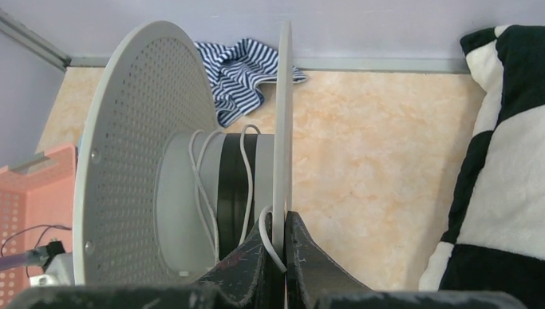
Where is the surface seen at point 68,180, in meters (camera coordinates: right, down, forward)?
(-0.393, 0.051, 0.680)

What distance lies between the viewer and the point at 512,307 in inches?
1.23

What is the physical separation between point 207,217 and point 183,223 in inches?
0.43

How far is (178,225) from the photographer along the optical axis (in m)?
0.163

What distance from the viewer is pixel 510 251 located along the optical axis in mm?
284

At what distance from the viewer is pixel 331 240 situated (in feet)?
1.619

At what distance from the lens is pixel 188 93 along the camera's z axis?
196 mm

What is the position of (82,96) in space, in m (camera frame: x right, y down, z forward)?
(-0.402, -0.123, 0.755)

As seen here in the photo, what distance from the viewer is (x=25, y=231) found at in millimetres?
672

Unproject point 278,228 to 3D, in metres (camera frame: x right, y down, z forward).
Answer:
(0.002, 0.025, 0.116)

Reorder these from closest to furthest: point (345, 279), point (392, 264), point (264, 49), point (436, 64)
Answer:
point (345, 279), point (392, 264), point (436, 64), point (264, 49)

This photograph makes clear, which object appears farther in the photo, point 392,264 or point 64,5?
point 64,5

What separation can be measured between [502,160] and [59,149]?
2.140 feet

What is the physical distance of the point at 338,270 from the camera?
83 millimetres

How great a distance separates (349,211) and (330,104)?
0.180m

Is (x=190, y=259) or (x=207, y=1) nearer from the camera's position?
(x=190, y=259)

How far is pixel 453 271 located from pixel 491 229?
0.058 m

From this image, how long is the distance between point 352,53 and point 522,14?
0.244 metres

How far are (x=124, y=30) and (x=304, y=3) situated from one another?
373 millimetres

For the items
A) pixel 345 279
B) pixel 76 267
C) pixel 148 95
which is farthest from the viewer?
pixel 148 95

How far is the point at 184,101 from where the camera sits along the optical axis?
192 millimetres

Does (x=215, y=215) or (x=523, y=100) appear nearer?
(x=215, y=215)

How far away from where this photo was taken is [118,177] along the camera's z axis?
0.132 m
